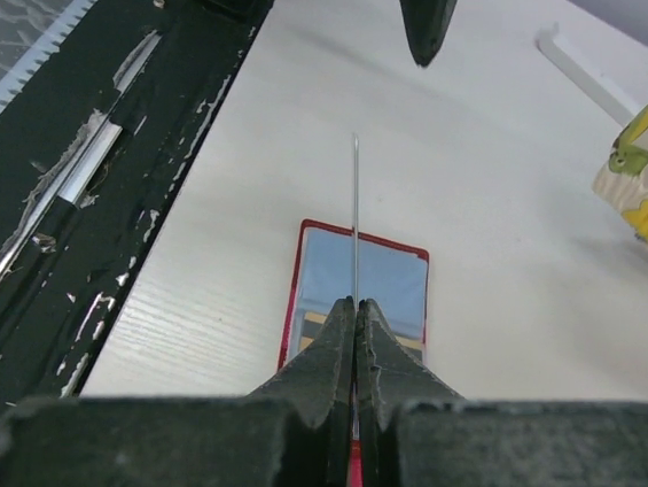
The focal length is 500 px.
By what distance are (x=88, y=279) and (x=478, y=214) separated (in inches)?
12.32

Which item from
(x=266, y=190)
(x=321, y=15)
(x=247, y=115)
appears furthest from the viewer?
(x=321, y=15)

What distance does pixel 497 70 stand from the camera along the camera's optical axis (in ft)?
1.823

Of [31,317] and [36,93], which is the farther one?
[36,93]

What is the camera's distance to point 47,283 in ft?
0.965

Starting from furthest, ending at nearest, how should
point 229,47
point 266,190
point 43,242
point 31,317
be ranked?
point 229,47 > point 266,190 > point 43,242 > point 31,317

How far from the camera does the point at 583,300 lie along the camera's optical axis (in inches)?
16.95

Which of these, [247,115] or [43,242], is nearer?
[43,242]

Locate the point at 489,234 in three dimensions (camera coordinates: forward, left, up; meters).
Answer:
(0.429, -0.146, 0.008)

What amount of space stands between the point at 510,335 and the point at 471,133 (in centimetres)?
21.0

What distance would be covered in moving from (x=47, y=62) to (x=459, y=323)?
13.78 inches

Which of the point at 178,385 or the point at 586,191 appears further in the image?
the point at 586,191

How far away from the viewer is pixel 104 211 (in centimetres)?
32.6

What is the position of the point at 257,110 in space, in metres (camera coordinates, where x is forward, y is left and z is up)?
(0.408, 0.053, 0.107)

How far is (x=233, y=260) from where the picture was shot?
1.114ft

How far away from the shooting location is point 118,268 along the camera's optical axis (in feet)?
1.022

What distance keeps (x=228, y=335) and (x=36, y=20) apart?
0.271 meters

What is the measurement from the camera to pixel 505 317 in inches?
15.45

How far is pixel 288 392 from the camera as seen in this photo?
0.080m

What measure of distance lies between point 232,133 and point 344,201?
101 mm

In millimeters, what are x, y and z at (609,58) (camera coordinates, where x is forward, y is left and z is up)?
(670, -402, 261)

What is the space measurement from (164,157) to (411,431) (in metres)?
0.354

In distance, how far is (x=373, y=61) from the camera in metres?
0.487
